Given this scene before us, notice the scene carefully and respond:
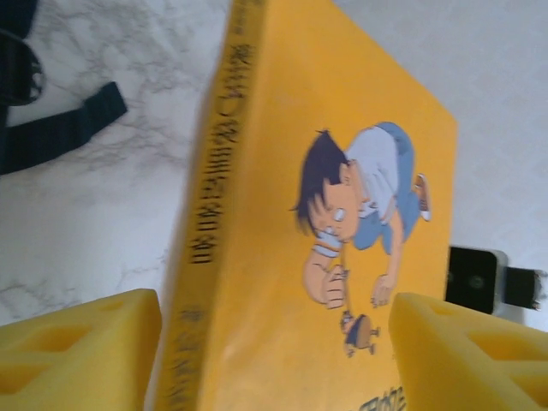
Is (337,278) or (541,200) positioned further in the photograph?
(541,200)

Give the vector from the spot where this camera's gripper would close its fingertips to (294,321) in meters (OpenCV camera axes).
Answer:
(0.005, 0.005, 0.004)

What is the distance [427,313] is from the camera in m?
0.076

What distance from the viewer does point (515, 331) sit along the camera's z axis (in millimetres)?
69

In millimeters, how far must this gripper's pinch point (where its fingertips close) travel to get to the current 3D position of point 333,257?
29

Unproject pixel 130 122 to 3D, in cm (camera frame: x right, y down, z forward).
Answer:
(-11.6, -6.7, 27.3)

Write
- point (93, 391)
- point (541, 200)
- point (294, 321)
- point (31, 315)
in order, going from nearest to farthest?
point (93, 391)
point (294, 321)
point (31, 315)
point (541, 200)

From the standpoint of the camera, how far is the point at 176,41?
0.334 metres

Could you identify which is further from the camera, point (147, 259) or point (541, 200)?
point (541, 200)

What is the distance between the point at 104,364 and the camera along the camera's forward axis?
0.066 metres

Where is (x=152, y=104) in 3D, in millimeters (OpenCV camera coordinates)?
(-107, -90, 299)

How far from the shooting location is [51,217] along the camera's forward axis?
0.207 metres

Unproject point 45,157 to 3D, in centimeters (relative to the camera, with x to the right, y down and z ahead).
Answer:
(-13.4, -2.8, 19.5)

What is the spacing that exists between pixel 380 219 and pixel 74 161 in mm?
201

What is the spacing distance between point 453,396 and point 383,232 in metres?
0.075

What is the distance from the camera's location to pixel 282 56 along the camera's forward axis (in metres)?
0.098

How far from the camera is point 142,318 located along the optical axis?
0.084 meters

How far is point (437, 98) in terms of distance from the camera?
49.7 centimetres

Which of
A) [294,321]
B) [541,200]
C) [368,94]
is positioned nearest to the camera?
[294,321]

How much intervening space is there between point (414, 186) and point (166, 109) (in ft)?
0.818

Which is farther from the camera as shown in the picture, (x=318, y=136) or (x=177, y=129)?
(x=177, y=129)

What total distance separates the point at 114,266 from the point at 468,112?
50.5cm

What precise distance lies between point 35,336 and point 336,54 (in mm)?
117

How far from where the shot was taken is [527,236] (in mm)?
481

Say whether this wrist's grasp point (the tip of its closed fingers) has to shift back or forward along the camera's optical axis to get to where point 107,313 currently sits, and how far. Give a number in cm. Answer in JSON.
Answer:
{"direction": "back", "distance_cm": 2.0}

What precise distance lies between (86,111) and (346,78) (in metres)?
0.183

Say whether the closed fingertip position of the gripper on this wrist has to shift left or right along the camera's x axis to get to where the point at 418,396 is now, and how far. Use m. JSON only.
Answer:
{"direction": "right", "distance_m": 0.033}
